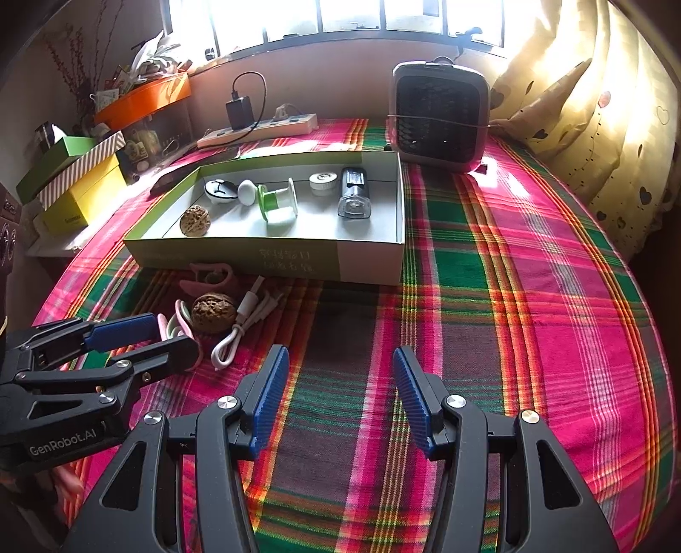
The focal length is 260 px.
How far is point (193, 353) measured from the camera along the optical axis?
124 mm

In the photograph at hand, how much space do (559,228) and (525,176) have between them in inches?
5.09

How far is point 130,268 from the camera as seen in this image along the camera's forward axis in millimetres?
210

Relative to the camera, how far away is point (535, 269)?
0.543 feet

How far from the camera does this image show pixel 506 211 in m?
0.219

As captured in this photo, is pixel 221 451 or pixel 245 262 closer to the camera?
pixel 221 451

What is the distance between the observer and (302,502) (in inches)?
3.44

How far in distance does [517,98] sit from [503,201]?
36.0 centimetres

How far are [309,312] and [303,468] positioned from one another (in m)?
0.091

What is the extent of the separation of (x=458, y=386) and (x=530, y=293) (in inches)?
3.71

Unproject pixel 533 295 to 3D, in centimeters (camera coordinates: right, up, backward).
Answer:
(14.0, -0.7, -15.0)

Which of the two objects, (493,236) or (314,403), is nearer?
(314,403)

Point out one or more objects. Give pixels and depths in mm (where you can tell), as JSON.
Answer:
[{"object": "green-sided cardboard box", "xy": [238, 257], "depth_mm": 169}, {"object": "white cable", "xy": [243, 328]}]

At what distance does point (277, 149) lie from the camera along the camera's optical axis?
1.202ft

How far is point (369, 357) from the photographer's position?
0.447ft

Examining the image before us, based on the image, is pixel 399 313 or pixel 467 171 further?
pixel 467 171

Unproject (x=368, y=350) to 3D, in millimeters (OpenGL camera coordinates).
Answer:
(16, -36, -139)

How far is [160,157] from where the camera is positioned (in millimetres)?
480
